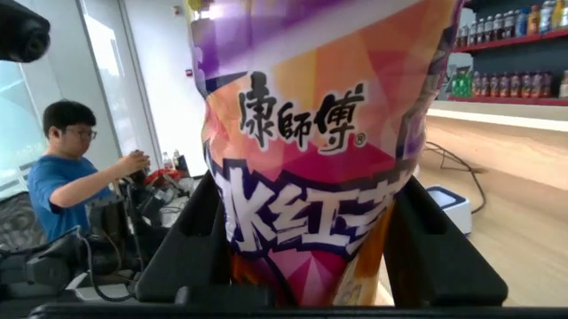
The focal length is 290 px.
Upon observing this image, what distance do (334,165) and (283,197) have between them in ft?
0.045

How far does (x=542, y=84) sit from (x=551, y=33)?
1.232 ft

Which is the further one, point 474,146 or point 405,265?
point 474,146

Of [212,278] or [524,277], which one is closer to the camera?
[212,278]

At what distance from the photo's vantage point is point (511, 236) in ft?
1.614

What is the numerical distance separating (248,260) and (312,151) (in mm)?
38

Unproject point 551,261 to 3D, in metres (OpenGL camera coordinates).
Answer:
(0.386, -0.146, -0.421)

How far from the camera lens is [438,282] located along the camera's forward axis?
0.067 m

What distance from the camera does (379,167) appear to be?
0.068 m

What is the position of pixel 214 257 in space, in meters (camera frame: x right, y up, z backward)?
(-0.017, -0.025, -0.074)

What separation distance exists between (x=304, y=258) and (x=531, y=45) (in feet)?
9.211

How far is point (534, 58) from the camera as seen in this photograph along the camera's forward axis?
6.821 ft

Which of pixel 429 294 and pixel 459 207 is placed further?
pixel 459 207

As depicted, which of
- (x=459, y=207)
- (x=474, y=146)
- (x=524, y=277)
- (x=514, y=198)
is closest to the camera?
(x=524, y=277)

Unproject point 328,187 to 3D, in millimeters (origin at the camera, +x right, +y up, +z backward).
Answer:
(11, -6, -67)

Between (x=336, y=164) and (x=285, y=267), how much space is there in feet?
0.111

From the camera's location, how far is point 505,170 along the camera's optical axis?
30.12 inches

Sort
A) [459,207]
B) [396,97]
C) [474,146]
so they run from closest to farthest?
[396,97]
[459,207]
[474,146]

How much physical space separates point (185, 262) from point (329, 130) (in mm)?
48

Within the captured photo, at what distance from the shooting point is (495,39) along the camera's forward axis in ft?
7.237

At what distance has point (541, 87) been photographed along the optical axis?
81.05 inches

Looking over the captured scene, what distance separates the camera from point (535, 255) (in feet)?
1.440

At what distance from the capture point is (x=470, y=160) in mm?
867
